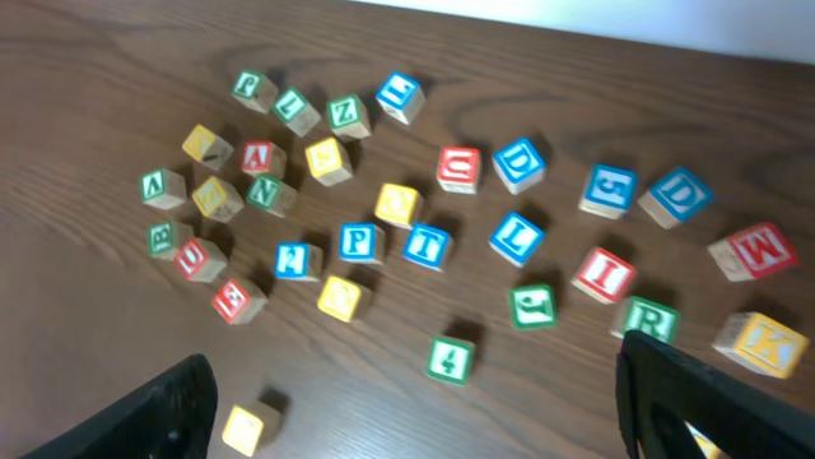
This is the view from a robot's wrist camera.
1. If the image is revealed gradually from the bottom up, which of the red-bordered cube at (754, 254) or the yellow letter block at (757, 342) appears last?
the red-bordered cube
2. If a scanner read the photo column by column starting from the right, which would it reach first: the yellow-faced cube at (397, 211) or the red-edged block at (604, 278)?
the red-edged block
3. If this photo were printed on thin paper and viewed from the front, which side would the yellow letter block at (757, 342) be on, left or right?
right
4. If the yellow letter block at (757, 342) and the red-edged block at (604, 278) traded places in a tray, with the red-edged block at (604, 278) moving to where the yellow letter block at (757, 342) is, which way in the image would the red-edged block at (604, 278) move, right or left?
right
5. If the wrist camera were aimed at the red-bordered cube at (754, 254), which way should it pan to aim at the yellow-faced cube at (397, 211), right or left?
left
